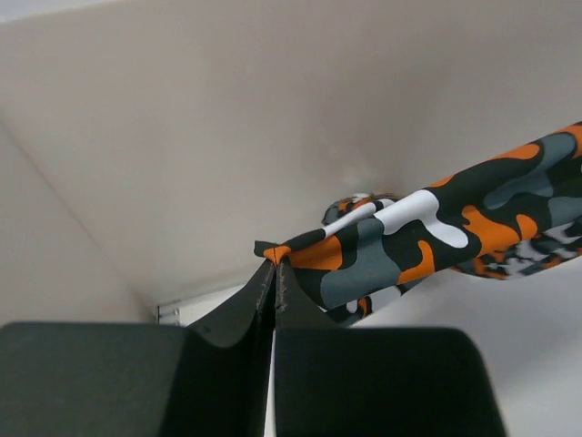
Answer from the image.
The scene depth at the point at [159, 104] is 444 mm.
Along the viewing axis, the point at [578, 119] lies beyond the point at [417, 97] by 128 mm.
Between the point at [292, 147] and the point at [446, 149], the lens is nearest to the point at [292, 147].
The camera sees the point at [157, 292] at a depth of 716 mm.
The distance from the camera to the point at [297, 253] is 155 mm.
